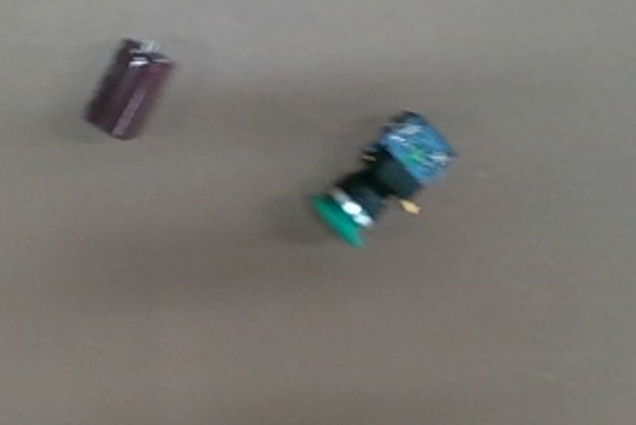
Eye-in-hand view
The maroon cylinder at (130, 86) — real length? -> 5.3 centimetres
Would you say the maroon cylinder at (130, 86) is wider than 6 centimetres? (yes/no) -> no
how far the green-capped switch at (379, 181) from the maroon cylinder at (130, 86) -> 14.9 centimetres
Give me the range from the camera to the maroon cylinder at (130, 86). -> 46.8 centimetres
